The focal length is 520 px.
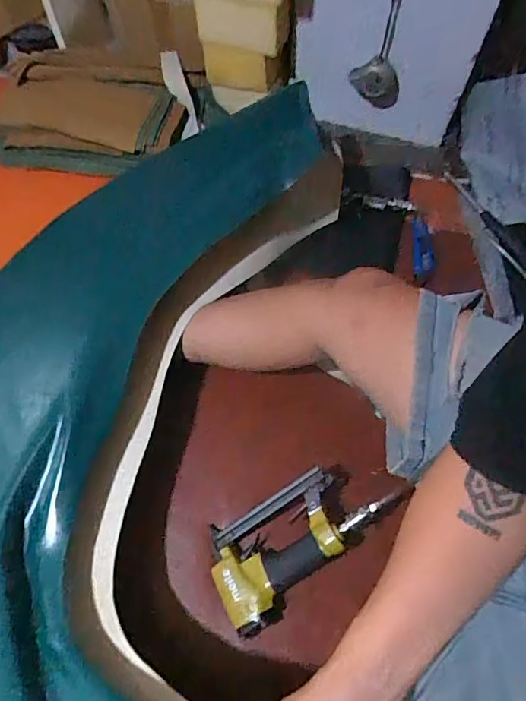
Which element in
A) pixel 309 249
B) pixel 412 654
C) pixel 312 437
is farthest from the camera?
pixel 309 249

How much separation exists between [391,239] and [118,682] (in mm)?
763

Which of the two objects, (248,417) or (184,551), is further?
(248,417)

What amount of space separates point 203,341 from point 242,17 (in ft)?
1.858

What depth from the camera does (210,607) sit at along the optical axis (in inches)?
26.03

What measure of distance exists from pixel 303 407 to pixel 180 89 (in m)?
0.718

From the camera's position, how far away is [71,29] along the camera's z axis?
1.098 meters

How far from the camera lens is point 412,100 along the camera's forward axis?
929 millimetres

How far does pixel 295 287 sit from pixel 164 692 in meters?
0.464

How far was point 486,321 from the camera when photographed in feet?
1.921

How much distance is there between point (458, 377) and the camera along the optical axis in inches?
21.41

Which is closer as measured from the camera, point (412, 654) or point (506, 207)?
point (412, 654)

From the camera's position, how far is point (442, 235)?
3.001 feet

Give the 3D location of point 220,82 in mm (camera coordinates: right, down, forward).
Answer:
(-88, -547, 1046)

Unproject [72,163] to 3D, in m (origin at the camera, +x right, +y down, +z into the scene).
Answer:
(-0.361, -0.354, 0.971)

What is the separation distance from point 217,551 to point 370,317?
36.0 cm

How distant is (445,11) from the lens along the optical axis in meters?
0.815

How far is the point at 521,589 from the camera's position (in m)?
0.463

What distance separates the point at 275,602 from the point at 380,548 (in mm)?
152

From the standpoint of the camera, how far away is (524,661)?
0.440 m

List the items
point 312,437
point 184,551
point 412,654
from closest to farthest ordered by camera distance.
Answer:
point 412,654
point 184,551
point 312,437

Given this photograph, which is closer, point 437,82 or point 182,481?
point 182,481

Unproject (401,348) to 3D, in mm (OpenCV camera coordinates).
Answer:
(165, -3, 618)
